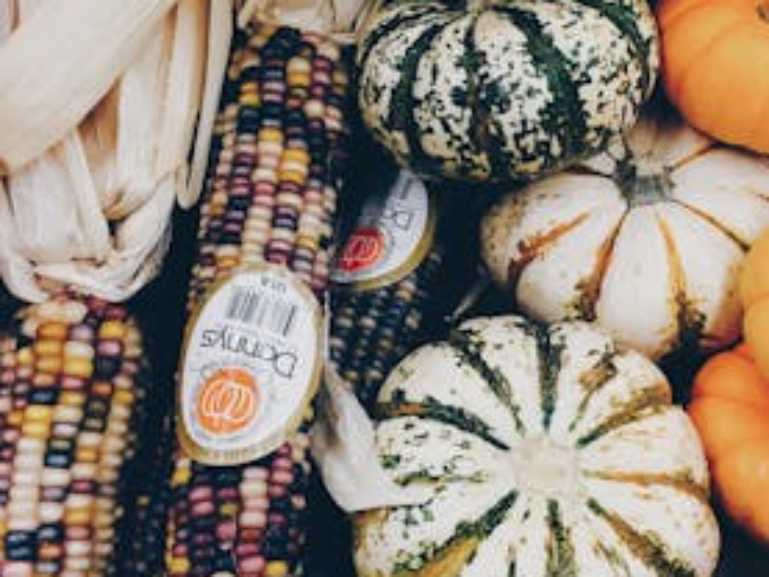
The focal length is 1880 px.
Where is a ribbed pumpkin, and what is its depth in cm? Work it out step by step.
Location: (506, 70)
Edge pixels: (359, 101), (653, 40)
Size in pixels = sqrt((653 - 359)**2 + (101 - 40)**2) = 300 px
Real size ~ 8.0 cm
Distance from the camera = focal length * real size / size in pixels = 1880 * 8.0 / 300 = 50.1 cm
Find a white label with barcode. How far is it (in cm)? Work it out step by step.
Location: (248, 364)
Edge pixels: (215, 461), (281, 267)
Size in pixels = sqrt((281 - 215)**2 + (461 - 267)**2) = 205 px
Real size ~ 5.2 cm
Distance from the camera = focal length * real size / size in pixels = 1880 * 5.2 / 205 = 47.7 cm
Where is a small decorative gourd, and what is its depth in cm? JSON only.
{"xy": [637, 239], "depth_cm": 52.3}
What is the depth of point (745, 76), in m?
0.510
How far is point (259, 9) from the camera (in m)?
0.521
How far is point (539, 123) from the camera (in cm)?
49.8
